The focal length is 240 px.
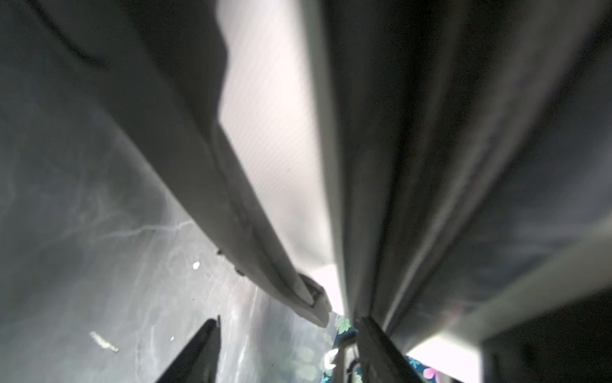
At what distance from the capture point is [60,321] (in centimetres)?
8.2

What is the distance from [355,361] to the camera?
0.545 ft

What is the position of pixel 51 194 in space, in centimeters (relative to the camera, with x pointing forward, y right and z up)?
(7.3, -8.2, -0.1)

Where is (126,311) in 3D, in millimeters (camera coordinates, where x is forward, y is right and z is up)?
(104, -81, -50)

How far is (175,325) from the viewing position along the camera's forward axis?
13.3cm

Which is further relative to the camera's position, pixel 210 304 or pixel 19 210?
pixel 210 304

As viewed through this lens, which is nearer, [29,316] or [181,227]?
[29,316]

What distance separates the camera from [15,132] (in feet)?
0.210

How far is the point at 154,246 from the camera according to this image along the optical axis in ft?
0.365

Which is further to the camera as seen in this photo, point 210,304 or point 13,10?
point 210,304

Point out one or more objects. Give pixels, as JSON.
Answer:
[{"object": "shell", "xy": [271, 126]}]

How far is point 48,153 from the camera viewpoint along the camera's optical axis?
7.1cm

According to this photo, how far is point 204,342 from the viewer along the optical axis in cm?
7.6

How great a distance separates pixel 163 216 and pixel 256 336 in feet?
0.560

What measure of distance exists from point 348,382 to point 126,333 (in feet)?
0.454

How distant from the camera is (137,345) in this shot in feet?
0.369

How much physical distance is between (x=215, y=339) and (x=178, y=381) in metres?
0.023

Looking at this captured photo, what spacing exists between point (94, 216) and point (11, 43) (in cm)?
5.2
